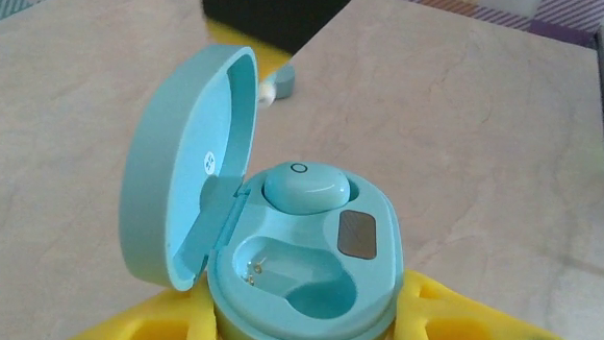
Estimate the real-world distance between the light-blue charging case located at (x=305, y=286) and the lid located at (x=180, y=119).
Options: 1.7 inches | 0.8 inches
1.7 inches
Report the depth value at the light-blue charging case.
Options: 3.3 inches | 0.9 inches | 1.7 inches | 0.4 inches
3.3 inches
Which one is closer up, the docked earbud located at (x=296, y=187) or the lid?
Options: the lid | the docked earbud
the lid
